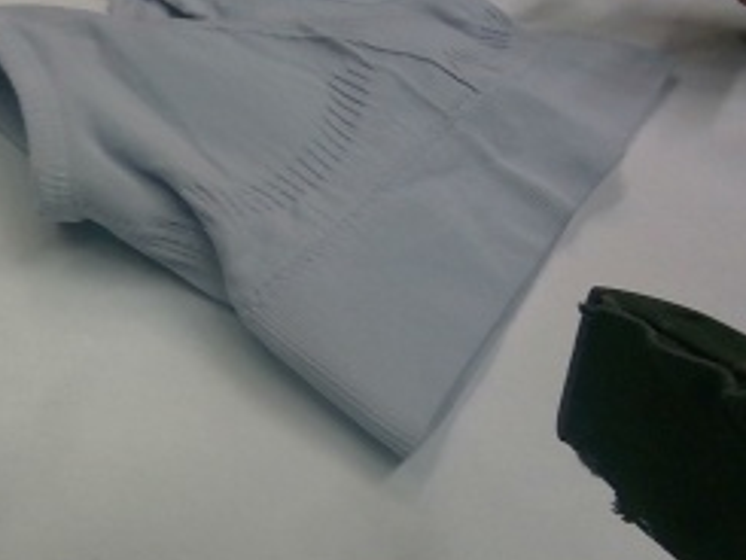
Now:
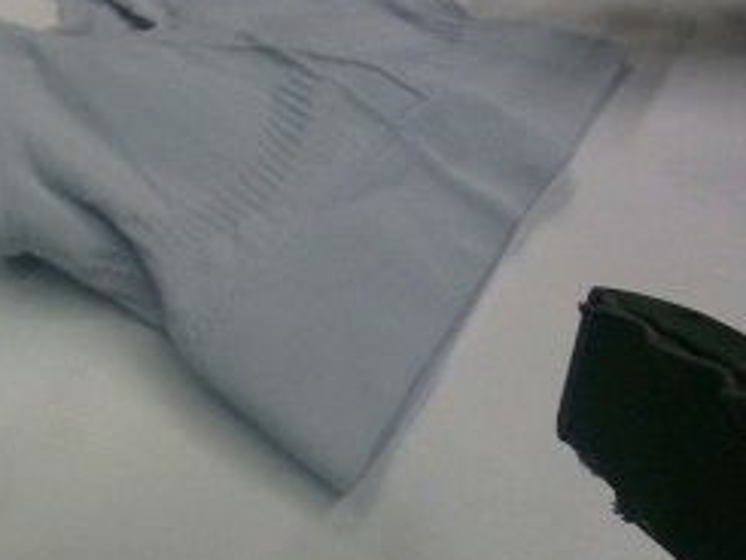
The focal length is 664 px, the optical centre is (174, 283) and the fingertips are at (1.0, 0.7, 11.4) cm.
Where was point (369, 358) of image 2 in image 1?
[427, 333]
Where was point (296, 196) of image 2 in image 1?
[353, 177]
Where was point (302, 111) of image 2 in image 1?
[358, 98]
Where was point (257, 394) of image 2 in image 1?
[317, 359]
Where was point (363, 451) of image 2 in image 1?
[425, 419]
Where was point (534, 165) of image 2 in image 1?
[586, 162]
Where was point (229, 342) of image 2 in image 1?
[289, 309]
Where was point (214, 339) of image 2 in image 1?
[275, 304]
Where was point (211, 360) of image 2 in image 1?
[272, 324]
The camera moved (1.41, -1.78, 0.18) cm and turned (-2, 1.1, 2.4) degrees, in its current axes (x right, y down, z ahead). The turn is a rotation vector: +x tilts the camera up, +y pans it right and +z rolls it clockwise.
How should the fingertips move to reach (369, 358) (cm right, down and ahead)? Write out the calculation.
In image 1: (427, 333)
Lens distortion: small
Corrected for the turn = (427, 333) rotated by (2, -1.1, -2.4) degrees = (413, 299)
Disparity in y = 299 − 358 = -59 px
Pixels from centre = 299 − 283 = 16 px
Depth = (focal length × move down − pixels from centre × move ahead) / disparity = (664 × (-1.78) − 16 × 0.18) / (-59) = (-1181.92 − 2.88) / (-59) = -1184.8 / (-59) = 20.1 cm
Right of the camera = (x − centre x) × depth / focal length = (369 − 174) × 20.1 / 664 = 5.9 cm
Down from the camera = (y − centre y) × depth / focal length = (358 − 283) × 20.1 / 664 = 2.3 cm
Offset = (right, down, depth) − fingertips = (5.9, 2.3, 20.1) − (1.0, 0.7, 11.4) = (4.9, 1.6, 8.7) cm
If I closed now, would that point be between the fingertips? no
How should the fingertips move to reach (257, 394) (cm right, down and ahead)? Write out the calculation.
In image 1: (317, 359)
Lens distortion: small
Corrected for the turn = (317, 359) rotated by (2, -1.1, -2.4) degrees = (306, 330)
Disparity in y = 330 − 394 = -64 px
Pixels from centre = 330 − 283 = 47 px
Depth = (focal length × move down − pixels from centre × move ahead) / disparity = (664 × (-1.78) − 47 × 0.18) / (-64) = (-1181.92 − 8.46) / (-64) = -1190.38 / (-64) = 18.6 cm
Right of the camera = (x − centre x) × depth / focal length = (257 − 174) × 18.6 / 664 = 2.3 cm
Down from the camera = (y − centre y) × depth / focal length = (394 − 283) × 18.6 / 664 = 3.1 cm
Offset = (right, down, depth) − fingertips = (2.3, 3.1, 18.6) − (1.0, 0.7, 11.4) = (1.3, 2.4, 7.2) cm
If I closed now, would that point be between the fingertips? no
